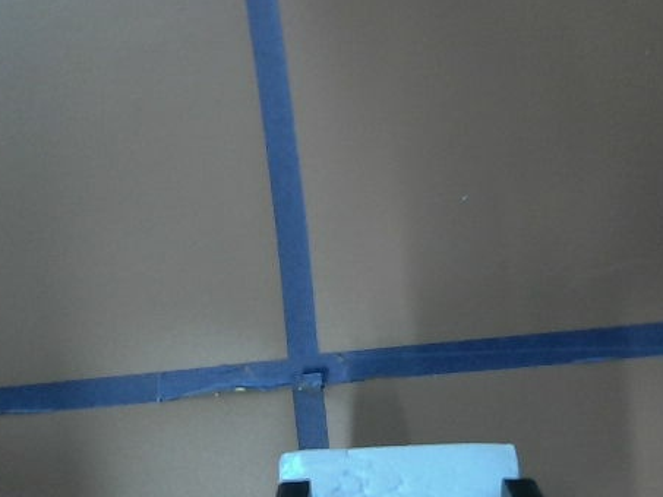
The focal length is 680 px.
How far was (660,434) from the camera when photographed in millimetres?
195

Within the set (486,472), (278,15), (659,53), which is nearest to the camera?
(486,472)

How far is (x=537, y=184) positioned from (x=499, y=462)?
0.082 metres

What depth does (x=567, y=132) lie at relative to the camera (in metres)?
0.199

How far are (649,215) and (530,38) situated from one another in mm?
62

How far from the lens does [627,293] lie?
196 millimetres

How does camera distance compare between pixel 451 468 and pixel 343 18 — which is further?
pixel 343 18

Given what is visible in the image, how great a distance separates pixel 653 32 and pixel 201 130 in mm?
138

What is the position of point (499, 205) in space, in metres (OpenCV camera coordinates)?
(0.050, -0.013, 0.203)

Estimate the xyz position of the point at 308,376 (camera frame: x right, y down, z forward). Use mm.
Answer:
(-7, 40, 210)

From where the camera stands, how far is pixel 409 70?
20.7 centimetres

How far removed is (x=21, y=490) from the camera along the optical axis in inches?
9.19

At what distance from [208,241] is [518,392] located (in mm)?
108

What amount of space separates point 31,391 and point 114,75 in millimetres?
109

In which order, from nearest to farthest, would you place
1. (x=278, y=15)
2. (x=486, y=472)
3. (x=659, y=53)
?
1. (x=486, y=472)
2. (x=659, y=53)
3. (x=278, y=15)

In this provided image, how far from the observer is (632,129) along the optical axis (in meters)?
0.195

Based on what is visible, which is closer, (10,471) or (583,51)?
(583,51)

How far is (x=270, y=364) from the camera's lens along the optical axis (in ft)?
0.710

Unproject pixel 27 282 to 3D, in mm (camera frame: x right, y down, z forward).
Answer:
(-102, 12, 232)

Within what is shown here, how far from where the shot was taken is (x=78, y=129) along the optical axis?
0.747 feet

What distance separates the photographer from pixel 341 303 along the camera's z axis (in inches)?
8.34

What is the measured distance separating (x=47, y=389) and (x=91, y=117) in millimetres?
92

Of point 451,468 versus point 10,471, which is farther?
point 10,471
